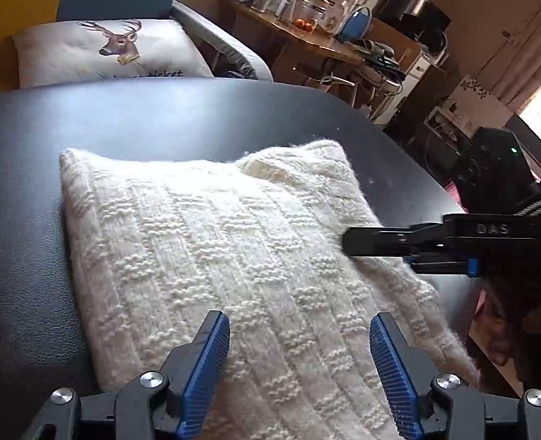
range delta the deer cushion at (107,45) minus the cream knit sweater at (236,263) ... 427 millimetres
depth to the point at (334,206) ... 244 millimetres
farther one between the point at (217,282) and the point at (382,173) ... the point at (382,173)
